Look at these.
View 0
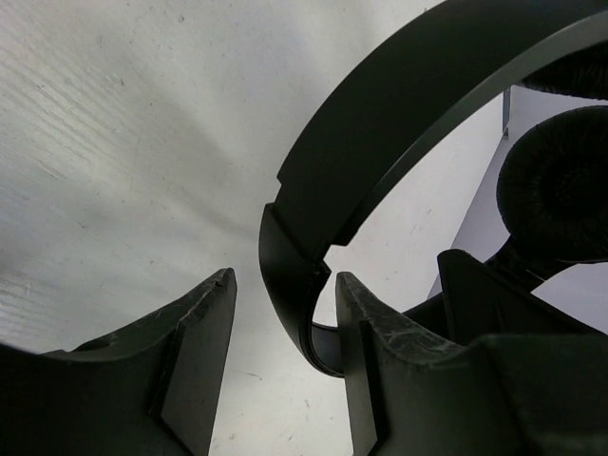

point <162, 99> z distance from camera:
0.162 m.
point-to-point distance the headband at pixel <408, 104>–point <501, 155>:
0.736 m.
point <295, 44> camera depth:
0.213 m.
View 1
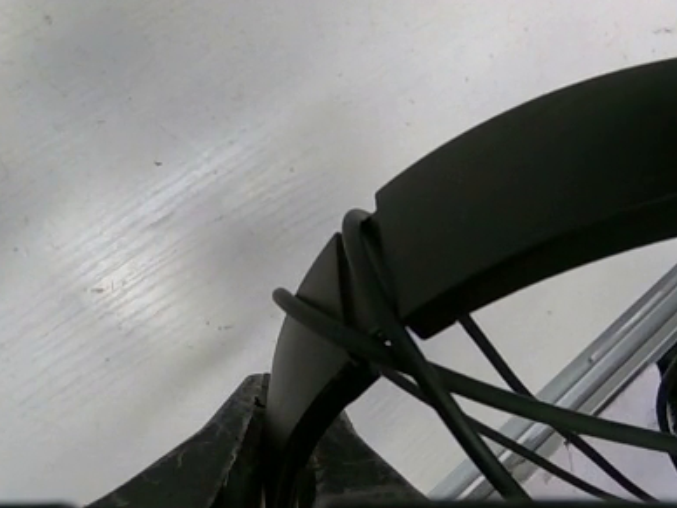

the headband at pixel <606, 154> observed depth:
0.076 m.
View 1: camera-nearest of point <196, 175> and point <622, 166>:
Point <622, 166>.
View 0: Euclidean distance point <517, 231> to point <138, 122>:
0.178 m.
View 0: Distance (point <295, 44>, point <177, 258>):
0.138 m.
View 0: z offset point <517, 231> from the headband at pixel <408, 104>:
0.096 m.
